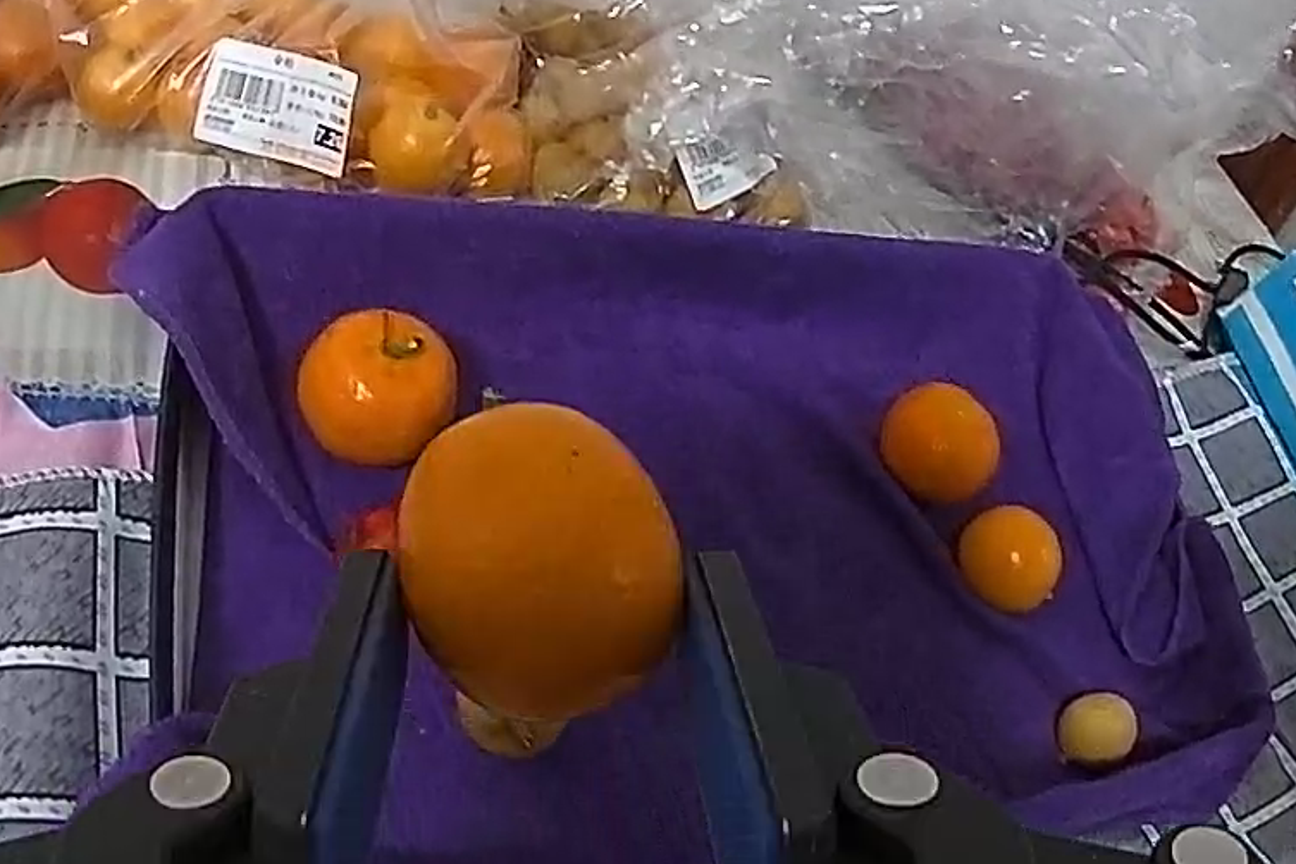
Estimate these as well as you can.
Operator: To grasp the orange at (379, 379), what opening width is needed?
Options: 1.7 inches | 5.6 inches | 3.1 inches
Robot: 1.7 inches
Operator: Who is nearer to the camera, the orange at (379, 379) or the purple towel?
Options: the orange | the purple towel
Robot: the orange
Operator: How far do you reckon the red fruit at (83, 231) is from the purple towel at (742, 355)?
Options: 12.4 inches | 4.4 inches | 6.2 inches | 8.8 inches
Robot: 8.8 inches
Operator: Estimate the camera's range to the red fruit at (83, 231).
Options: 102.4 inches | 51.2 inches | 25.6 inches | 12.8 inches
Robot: 12.8 inches
